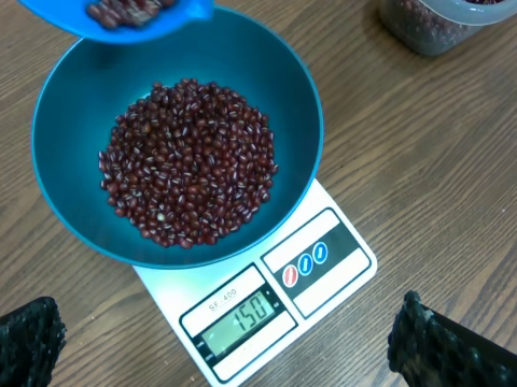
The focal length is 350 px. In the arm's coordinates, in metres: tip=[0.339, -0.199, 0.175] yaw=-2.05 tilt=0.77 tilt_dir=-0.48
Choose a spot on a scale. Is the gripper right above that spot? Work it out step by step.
Scale: at (239, 304)
Spot straight below the gripper: (229, 312)
Gap right in the picture ≈ 0.008 m
Gap up in the picture ≈ 0.005 m
Picture right, in the arm's axes = (cos(yaw), sin(yaw)) = (cos(-2.05), sin(-2.05)) = (-0.461, -0.887)
Picture up, in the arm's axes = (-sin(yaw), cos(yaw)) = (0.887, -0.461)
Move = gap right · picture right + gap up · picture up = 0.008 · (-0.461, -0.887) + 0.005 · (0.887, -0.461) = (0.001, -0.009) m
New position = tip + move = (0.339, -0.199) + (0.001, -0.009) = (0.340, -0.208) m
Length of the move = √(0.001² + (-0.009)²) = 0.009 m
Lined up (within 0.02 m)? 0.009 < 0.02, so yes
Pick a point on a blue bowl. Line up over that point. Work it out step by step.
Blue bowl: at (227, 52)
Spot straight below the gripper: (229, 312)
Gap right in the picture ≈ -0.004 m
Gap up in the picture ≈ 0.176 m
Picture right, in the arm's axes = (cos(yaw), sin(yaw)) = (cos(-2.05), sin(-2.05)) = (-0.461, -0.887)
Picture up, in the arm's axes = (-sin(yaw), cos(yaw)) = (0.887, -0.461)
Move = gap right · picture right + gap up · picture up = -0.004 · (-0.461, -0.887) + 0.176 · (0.887, -0.461) = (0.158, -0.078) m
New position = tip + move = (0.339, -0.199) + (0.158, -0.078) = (0.497, -0.277) m
Length of the move = √(0.158² + (-0.078)²) = 0.176 m
Lined up before the move (within 0.02 m)? 0.176 ≥ 0.02, so no
